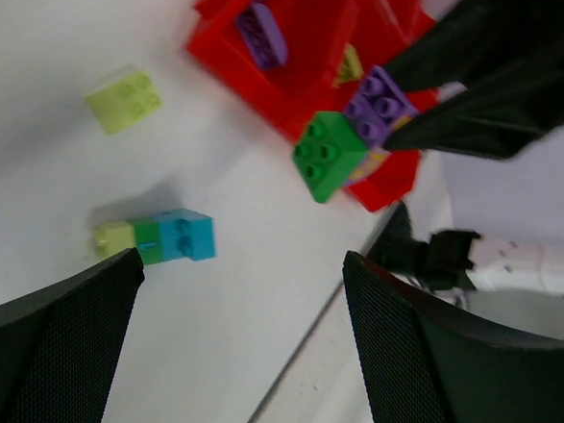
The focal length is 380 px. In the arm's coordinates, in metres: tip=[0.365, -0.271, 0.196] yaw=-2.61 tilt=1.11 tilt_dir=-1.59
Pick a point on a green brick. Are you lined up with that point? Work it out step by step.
Green brick: at (327, 157)
Going straight down, the gripper lands at: (70, 231)
Gap right in the image ≈ 0.062 m
Gap up in the image ≈ 0.046 m
Image right, in the arm's axes = (cos(yaw), sin(yaw)) = (cos(-2.61), sin(-2.61)) = (-0.862, -0.507)
Image up, in the arm's axes = (-sin(yaw), cos(yaw)) = (0.507, -0.862)
Move = gap right · image right + gap up · image up = 0.062 · (-0.862, -0.507) + 0.046 · (0.507, -0.862) = (-0.030, -0.071) m
Goal = tip + move = (0.365, -0.271) + (-0.030, -0.071) = (0.335, -0.342) m
Length of the move = √((-0.030)² + (-0.071)²) = 0.077 m
Lined up (within 0.02 m)? 0.077 ≥ 0.02, so no
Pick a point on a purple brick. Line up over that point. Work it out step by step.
Purple brick: at (380, 104)
Going straight down, the gripper lands at: (70, 231)
Gap right in the image ≈ 0.073 m
Gap up in the image ≈ 0.071 m
Image right, in the arm's axes = (cos(yaw), sin(yaw)) = (cos(-2.61), sin(-2.61)) = (-0.862, -0.507)
Image up, in the arm's axes = (-sin(yaw), cos(yaw)) = (0.507, -0.862)
Move = gap right · image right + gap up · image up = 0.073 · (-0.862, -0.507) + 0.071 · (0.507, -0.862) = (-0.027, -0.098) m
Goal = tip + move = (0.365, -0.271) + (-0.027, -0.098) = (0.338, -0.369) m
Length of the move = √((-0.027)² + (-0.098)²) = 0.102 m
Lined up already (within 0.02 m)? 0.102 ≥ 0.02, so no
